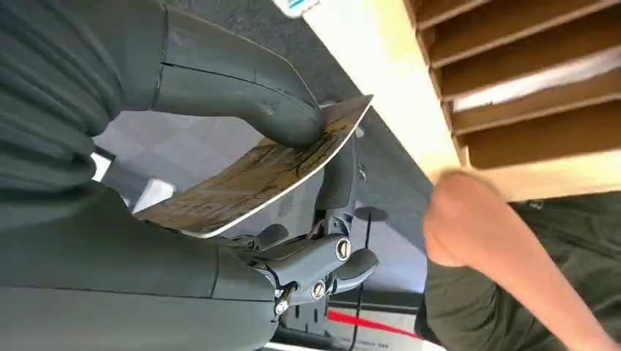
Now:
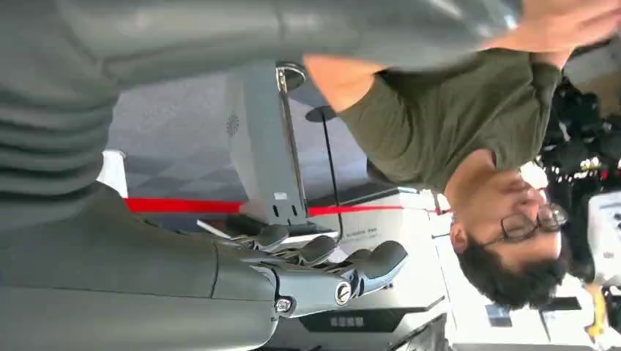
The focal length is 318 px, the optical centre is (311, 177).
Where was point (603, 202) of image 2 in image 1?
out of view
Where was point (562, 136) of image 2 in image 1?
out of view
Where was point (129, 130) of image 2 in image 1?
[191, 171]
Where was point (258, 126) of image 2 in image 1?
[309, 216]
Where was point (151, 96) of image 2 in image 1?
[222, 150]
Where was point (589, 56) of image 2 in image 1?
out of view
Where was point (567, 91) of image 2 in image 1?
out of view
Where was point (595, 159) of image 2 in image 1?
out of view
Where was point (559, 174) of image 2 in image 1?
out of view
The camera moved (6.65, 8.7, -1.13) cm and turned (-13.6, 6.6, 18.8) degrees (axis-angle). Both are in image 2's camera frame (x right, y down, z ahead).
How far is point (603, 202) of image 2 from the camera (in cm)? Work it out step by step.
Match in image 1: out of view, so can't triangulate
Depth ≈ 130.9 cm
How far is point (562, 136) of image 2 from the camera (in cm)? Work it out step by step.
Match in image 1: out of view, so can't triangulate
Depth ≈ 153.3 cm
